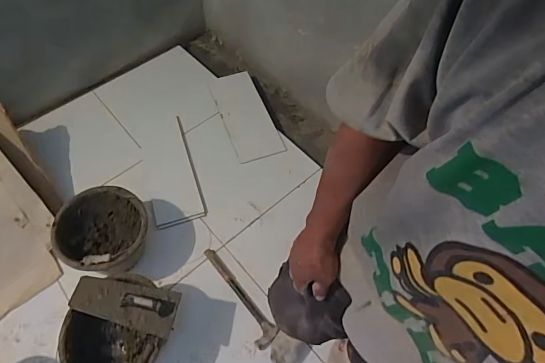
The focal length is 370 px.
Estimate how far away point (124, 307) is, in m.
0.969
